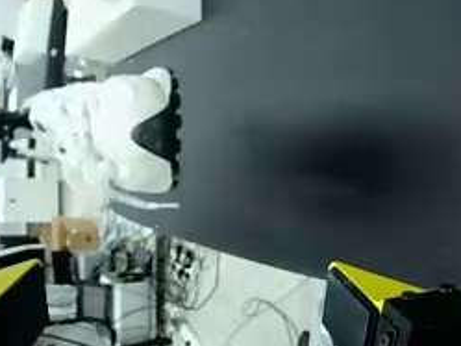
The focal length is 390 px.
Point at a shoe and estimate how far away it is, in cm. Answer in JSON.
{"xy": [113, 130], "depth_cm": 27.6}
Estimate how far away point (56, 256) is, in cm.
249.5
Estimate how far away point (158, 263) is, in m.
2.134
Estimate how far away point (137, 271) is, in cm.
218.4
